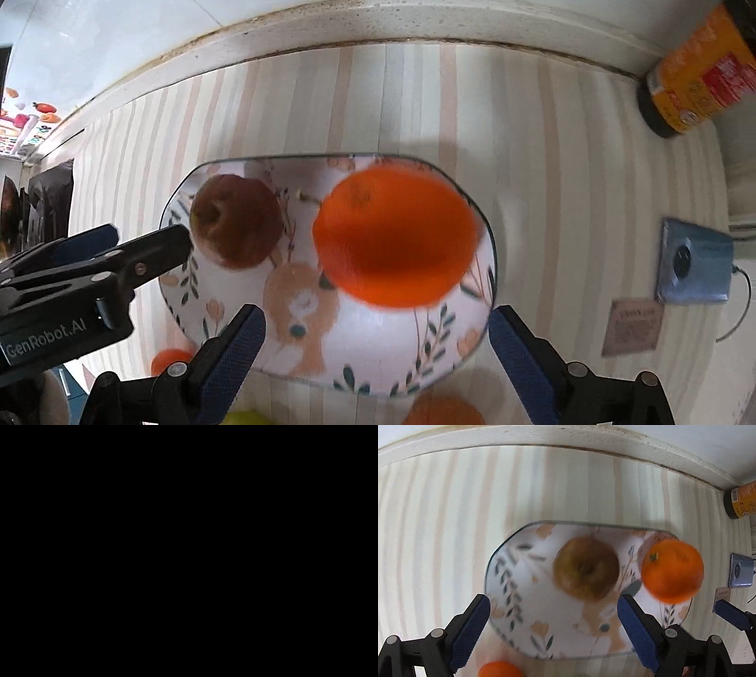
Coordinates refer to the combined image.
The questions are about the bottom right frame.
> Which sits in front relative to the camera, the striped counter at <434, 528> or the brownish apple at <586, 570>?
The brownish apple
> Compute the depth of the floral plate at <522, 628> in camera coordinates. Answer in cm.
Roughly 19.1 centimetres
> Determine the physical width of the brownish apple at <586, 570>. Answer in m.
Roughly 0.060 metres
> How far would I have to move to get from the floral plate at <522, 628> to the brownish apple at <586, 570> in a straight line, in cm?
Roughly 10.6 centimetres
